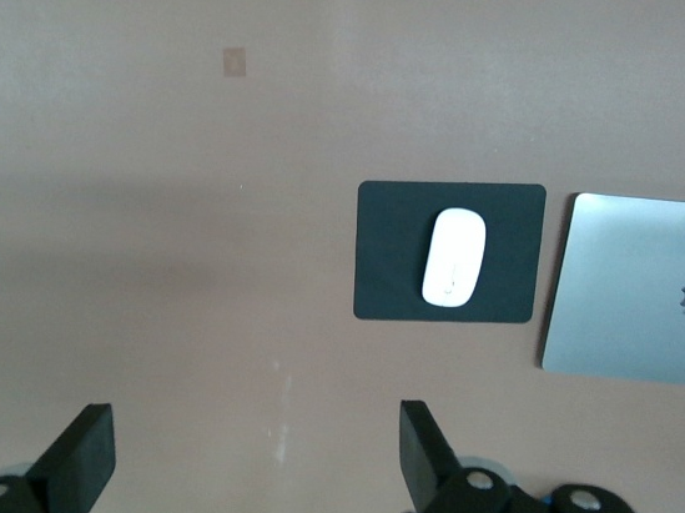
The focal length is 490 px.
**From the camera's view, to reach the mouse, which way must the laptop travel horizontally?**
Left.

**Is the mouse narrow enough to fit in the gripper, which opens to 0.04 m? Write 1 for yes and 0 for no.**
0

